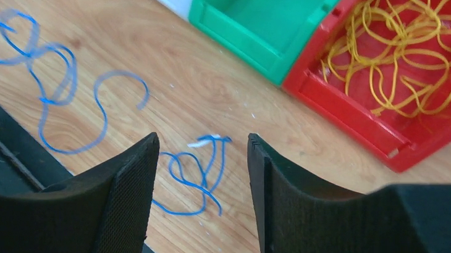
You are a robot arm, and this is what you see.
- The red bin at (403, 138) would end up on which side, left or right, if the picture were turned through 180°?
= left
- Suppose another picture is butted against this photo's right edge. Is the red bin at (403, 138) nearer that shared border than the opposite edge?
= yes
